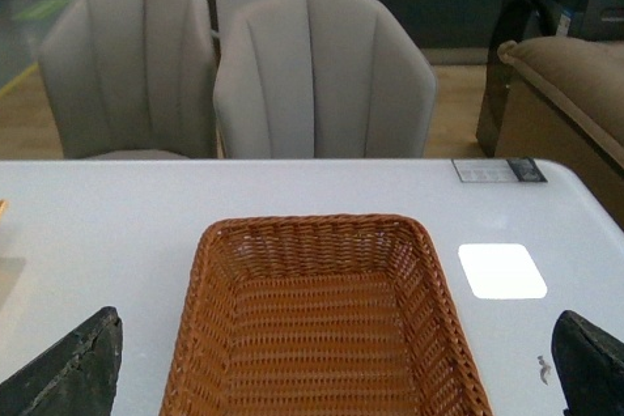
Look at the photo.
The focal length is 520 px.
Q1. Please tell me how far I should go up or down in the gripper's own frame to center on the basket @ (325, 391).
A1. down: 302mm

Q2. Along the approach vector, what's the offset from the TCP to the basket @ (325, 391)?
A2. around 241mm

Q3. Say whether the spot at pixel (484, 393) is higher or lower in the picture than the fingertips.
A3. lower

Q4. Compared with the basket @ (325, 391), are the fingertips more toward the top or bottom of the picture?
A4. top

